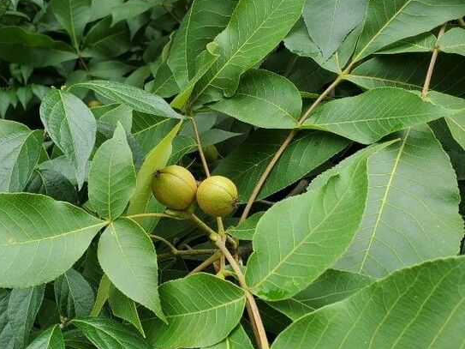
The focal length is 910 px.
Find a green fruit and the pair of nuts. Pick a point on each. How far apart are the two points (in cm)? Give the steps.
Green fruit: at (174, 187), depth: about 57.9 cm
Pair of nuts: at (188, 191), depth: about 58.3 cm
Gap in the image plane: about 1.0 cm
Depth gap = 58.3 - 57.9 = 0.4 cm
Distance = sqrt(gap in the image plane^2 + depth gap^2) = sqrt(1.0^2 + 0.4^2) = 1.1 cm
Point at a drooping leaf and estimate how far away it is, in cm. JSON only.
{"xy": [264, 15], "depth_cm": 63.6}
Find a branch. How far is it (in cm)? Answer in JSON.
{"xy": [432, 63], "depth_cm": 65.2}
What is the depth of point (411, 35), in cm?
65.4
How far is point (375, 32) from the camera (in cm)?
66.4
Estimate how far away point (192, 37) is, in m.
0.690
